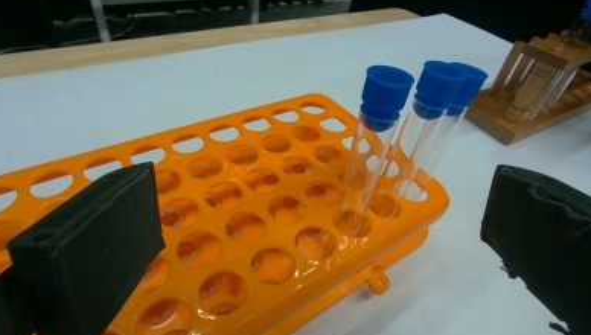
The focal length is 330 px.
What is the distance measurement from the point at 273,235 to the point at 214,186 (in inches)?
1.64

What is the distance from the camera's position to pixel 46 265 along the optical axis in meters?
0.05

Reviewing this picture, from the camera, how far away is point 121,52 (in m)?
0.39

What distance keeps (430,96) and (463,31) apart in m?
0.52

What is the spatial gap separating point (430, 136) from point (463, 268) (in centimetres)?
10.6

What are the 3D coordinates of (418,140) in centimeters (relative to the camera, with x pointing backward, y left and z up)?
(-14.6, -5.4, 1.2)

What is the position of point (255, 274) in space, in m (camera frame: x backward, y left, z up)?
(-0.138, 0.017, -0.045)

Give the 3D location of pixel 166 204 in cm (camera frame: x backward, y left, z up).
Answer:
(-15.5, 6.1, -1.8)

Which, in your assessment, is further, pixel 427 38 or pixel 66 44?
pixel 66 44

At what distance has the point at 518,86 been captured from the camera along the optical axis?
355 mm

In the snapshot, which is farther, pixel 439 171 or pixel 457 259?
pixel 439 171

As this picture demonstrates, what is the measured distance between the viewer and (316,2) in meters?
2.46

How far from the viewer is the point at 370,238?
154 mm

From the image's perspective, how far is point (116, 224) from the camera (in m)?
0.07

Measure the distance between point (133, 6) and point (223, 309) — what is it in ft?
7.02

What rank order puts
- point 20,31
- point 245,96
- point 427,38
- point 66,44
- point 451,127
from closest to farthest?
point 451,127 < point 245,96 < point 427,38 < point 20,31 < point 66,44

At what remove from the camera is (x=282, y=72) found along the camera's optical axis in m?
0.36

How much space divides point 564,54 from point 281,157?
0.25 metres

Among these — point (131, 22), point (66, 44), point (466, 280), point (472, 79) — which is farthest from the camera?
point (131, 22)

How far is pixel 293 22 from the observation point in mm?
533

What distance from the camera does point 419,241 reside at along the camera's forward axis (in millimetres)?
193

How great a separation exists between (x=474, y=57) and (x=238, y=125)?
0.41 meters

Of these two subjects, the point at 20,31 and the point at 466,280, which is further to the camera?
the point at 20,31
